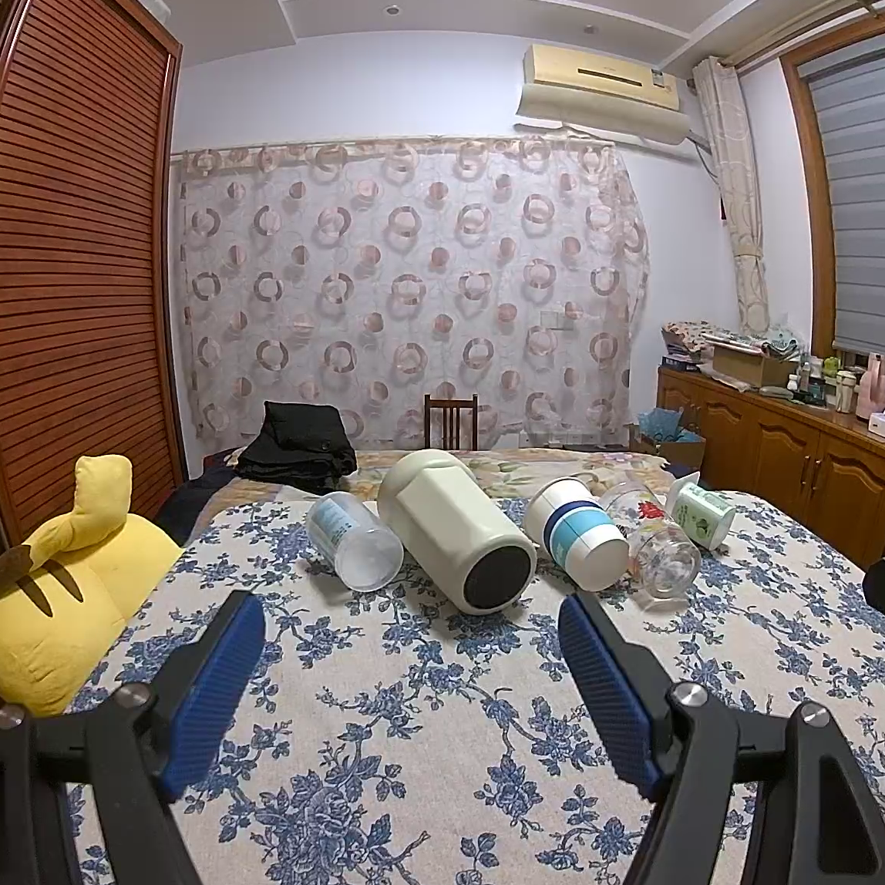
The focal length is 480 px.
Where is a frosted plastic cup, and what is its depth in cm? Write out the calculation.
Location: (564, 519)
Endpoints: (554, 560), (604, 510)
Apparent size = sqrt((604 - 554)^2 + (560 - 510)^2) = 71 px
True size ≈ 5.6 cm
Distance from the camera = focal length * true size / apparent size = 480 * 5.6 / 71 = 37.9 cm
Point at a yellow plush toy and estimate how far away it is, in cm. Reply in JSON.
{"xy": [55, 602], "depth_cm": 45.4}
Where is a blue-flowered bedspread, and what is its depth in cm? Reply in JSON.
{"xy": [410, 772], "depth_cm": 20.1}
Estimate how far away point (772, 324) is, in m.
1.653
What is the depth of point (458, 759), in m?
0.209
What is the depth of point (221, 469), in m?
1.313
